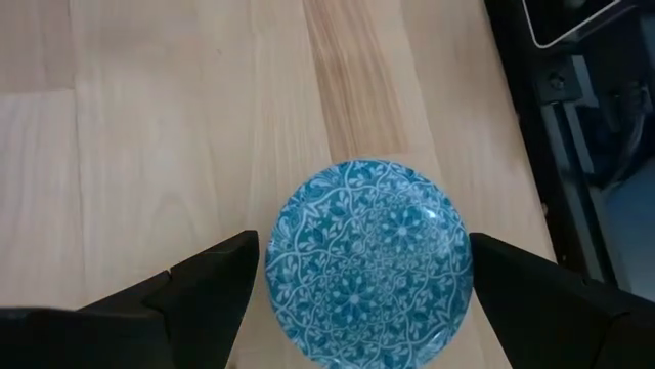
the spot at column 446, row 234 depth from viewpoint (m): 0.099
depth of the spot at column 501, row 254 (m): 0.088
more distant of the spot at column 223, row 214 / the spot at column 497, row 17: spot at column 497, row 17
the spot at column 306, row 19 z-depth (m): 0.151
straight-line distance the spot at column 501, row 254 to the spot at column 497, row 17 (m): 0.139
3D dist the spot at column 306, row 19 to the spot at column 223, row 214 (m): 0.095
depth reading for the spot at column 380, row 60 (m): 0.154
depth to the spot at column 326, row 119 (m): 0.144
